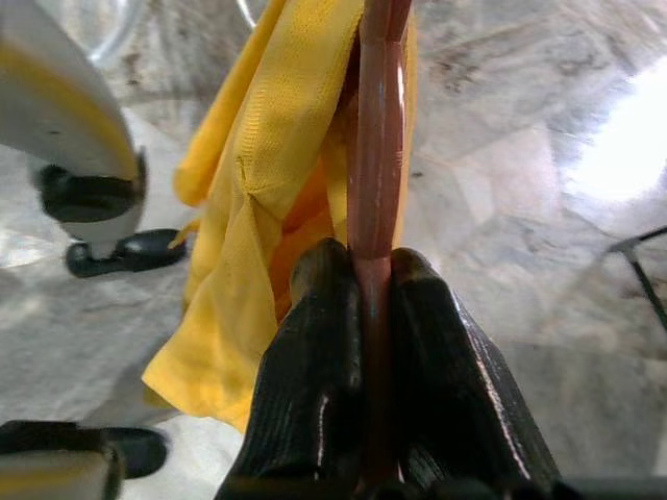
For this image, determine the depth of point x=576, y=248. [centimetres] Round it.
102
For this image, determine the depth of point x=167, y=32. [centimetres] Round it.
91
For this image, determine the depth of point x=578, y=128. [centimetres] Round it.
118
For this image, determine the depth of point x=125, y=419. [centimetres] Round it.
65
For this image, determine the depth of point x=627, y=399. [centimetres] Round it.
92
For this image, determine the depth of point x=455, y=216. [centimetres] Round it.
95
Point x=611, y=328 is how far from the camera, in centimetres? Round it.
97
